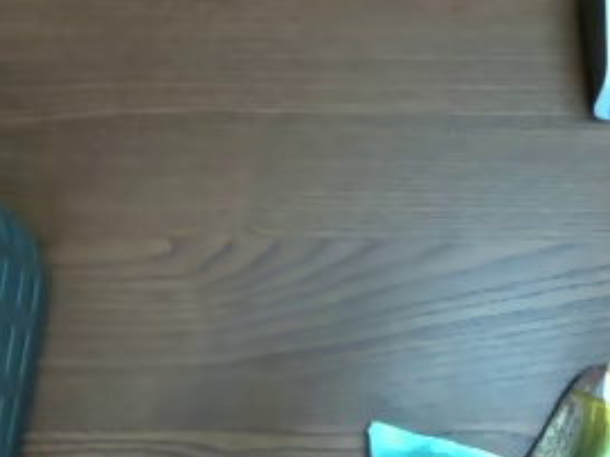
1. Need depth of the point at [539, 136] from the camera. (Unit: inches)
19.6 inches
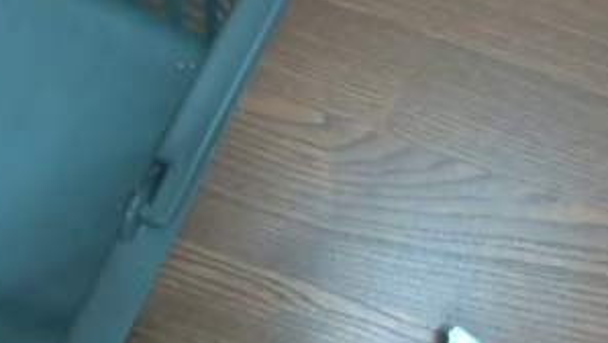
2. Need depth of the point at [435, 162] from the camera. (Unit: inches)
19.6 inches
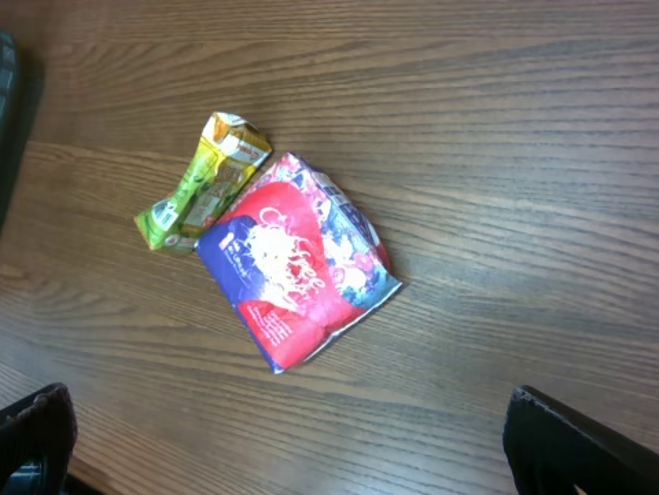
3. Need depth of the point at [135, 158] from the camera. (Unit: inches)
18.4 inches
